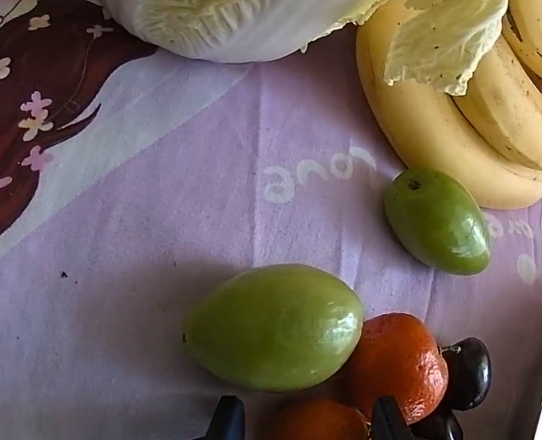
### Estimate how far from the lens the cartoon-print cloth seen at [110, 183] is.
12.9 cm

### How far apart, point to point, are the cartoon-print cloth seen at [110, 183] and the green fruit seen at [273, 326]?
7.4 cm

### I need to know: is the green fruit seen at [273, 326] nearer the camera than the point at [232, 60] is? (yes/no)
Yes

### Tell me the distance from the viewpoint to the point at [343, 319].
11.3 cm

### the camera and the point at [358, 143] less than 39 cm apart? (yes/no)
Yes

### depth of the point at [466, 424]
15.1 cm

